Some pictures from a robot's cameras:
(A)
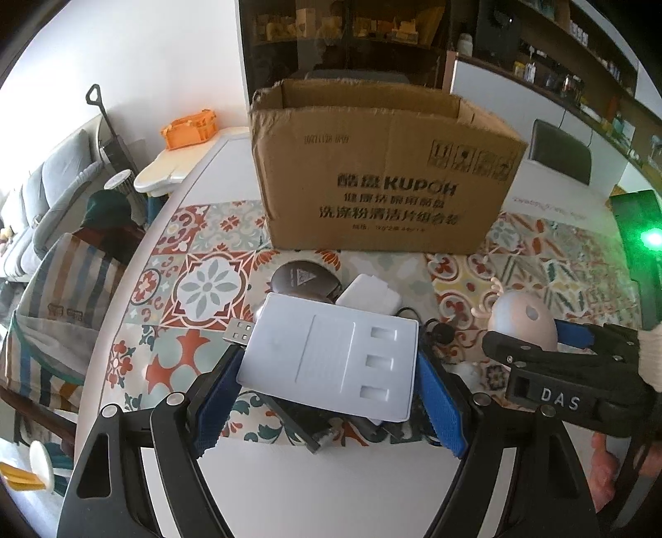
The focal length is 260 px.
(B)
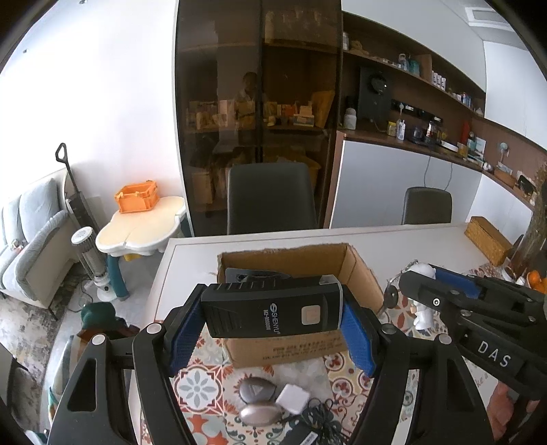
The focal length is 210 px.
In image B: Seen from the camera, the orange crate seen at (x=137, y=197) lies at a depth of 115.5 centimeters.
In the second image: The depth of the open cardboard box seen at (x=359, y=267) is 33.0 centimeters.
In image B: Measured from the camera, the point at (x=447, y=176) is 105.5 centimeters away.
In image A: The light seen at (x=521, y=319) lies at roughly 13.0 centimeters from the camera.
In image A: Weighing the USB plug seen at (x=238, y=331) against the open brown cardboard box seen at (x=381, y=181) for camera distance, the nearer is the USB plug.
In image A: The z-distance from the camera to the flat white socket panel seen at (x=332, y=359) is 9.9 centimeters.
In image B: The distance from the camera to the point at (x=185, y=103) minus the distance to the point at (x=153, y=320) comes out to 49.1 centimeters.
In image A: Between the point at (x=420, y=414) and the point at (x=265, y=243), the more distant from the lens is the point at (x=265, y=243).
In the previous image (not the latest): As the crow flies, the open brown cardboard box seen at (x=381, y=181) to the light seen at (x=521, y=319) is 14.5 centimeters.
